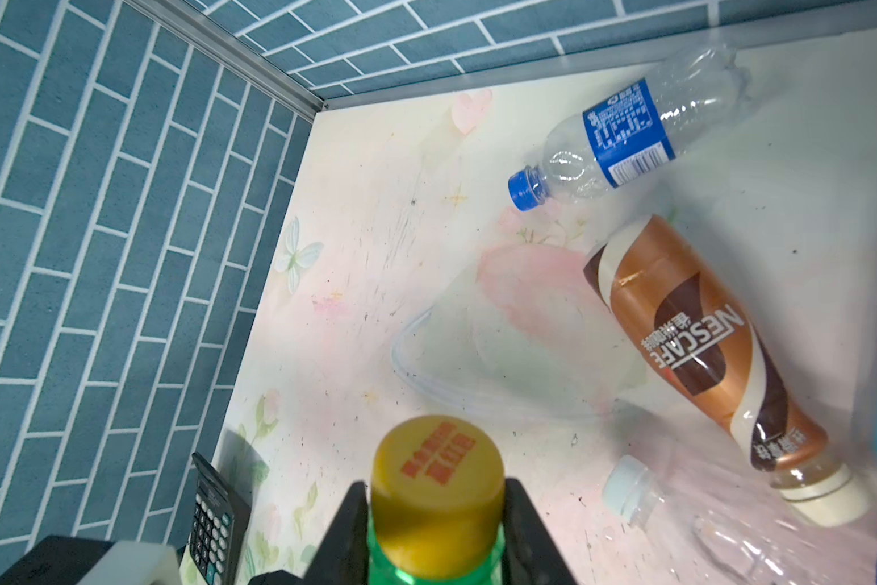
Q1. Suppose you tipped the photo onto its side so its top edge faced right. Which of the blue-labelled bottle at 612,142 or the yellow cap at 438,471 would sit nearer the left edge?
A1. The yellow cap.

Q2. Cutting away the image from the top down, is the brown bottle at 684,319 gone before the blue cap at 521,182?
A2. No.

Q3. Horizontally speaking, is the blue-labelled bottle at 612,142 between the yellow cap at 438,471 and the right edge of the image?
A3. Yes.

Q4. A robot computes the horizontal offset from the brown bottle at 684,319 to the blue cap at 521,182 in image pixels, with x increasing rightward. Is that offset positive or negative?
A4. Negative.

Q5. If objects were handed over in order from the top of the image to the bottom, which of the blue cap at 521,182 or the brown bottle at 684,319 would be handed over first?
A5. The blue cap.

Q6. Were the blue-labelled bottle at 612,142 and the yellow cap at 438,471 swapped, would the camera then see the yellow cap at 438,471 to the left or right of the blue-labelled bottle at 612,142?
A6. Right.

